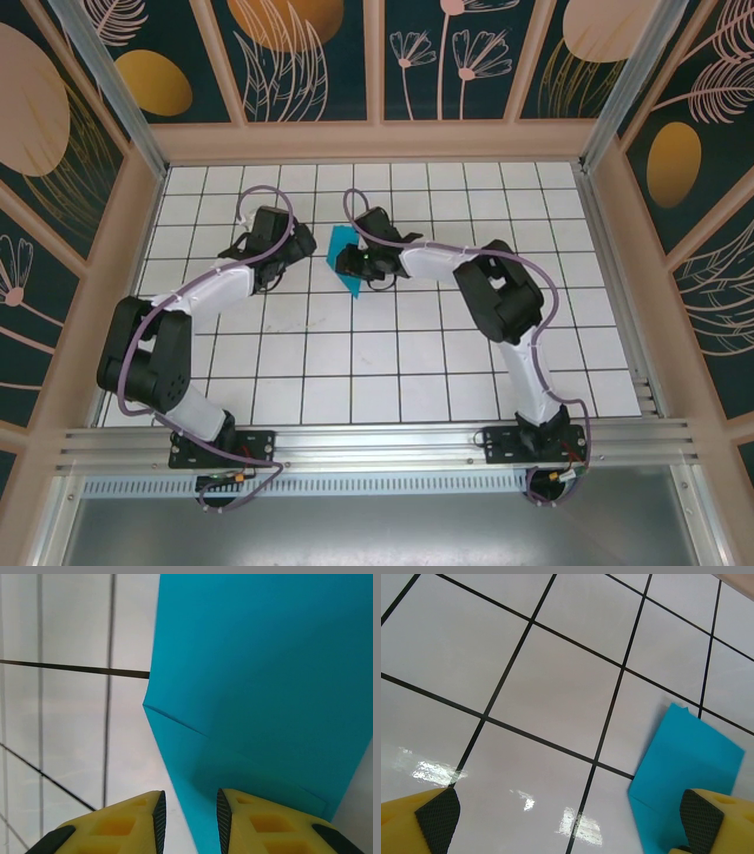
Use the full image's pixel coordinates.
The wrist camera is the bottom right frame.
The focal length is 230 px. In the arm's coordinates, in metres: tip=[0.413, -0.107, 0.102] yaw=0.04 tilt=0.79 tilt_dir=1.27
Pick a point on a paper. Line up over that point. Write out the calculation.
Paper: pixel (686, 766)
Going straight down, the gripper lands at: (530, 789)
Offset right in the picture ~ 0.153 m
Offset up in the picture ~ 0.020 m
Picture right, in the arm's axes = (cos(yaw), sin(yaw)) = (cos(0.04), sin(0.04)) = (0.999, 0.040)
Picture up, in the arm's axes = (-sin(yaw), cos(yaw)) = (-0.040, 0.999)
Move = offset right * picture right + offset up * picture up = 0.153 * (0.999, 0.040) + 0.020 * (-0.040, 0.999) = (0.152, 0.026) m
New position = tip + move = (0.413, -0.107) + (0.152, 0.026) = (0.565, -0.081) m
Length of the move = sqrt(0.152**2 + 0.026**2) = 0.154 m
Already lined up (within 0.02 m)? 0.154 >= 0.02, so no
